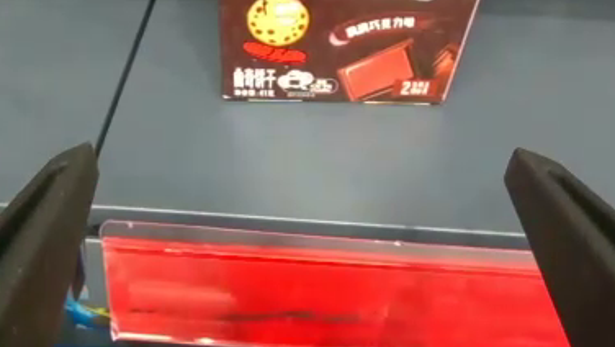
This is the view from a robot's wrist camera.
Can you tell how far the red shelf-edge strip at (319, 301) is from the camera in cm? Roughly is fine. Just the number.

19

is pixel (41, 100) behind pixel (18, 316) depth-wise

Yes.

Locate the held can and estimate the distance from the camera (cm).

Not in the image.

